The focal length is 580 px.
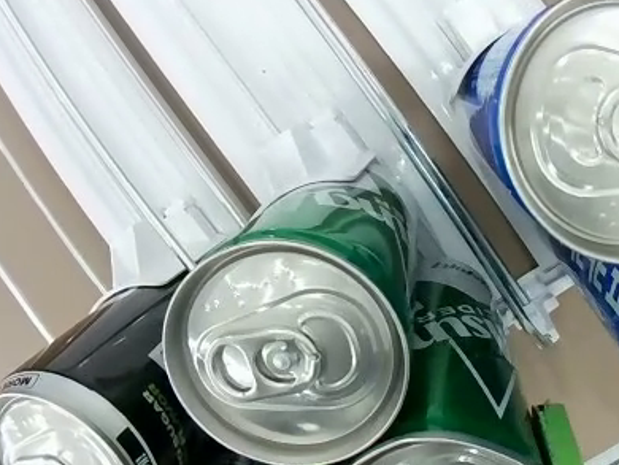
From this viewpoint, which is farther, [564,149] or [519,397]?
[519,397]

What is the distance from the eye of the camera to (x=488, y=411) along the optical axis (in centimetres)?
11.4

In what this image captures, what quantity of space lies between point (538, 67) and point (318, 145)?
147mm

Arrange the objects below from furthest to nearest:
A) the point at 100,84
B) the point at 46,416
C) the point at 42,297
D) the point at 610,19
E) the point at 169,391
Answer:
the point at 42,297 > the point at 100,84 > the point at 169,391 > the point at 46,416 > the point at 610,19

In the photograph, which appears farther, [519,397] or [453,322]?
[453,322]

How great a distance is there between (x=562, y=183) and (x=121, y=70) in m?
0.21

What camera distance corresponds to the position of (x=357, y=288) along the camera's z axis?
0.11 metres

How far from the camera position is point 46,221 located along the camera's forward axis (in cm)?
27.9

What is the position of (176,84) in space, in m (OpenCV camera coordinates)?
(-0.058, -0.064, 0.240)

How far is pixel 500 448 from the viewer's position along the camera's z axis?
104 millimetres

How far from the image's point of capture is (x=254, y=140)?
24.0 cm

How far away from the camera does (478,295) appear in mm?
194

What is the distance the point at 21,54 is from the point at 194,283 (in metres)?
0.21

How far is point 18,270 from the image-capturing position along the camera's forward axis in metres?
0.29

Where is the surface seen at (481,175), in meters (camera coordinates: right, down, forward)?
(0.070, -0.024, 0.228)

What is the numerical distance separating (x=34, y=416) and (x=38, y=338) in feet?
0.64

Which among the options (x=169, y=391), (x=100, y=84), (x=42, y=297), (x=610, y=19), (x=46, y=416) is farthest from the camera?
(x=42, y=297)

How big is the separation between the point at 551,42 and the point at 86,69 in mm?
216

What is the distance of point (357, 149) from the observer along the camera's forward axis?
23.1 cm

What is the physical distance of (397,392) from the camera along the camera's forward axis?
4.34 inches

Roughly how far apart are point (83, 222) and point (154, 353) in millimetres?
145

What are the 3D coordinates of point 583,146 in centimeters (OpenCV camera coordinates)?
(4.8, -1.6, 9.3)

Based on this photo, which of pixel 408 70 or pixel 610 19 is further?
pixel 408 70
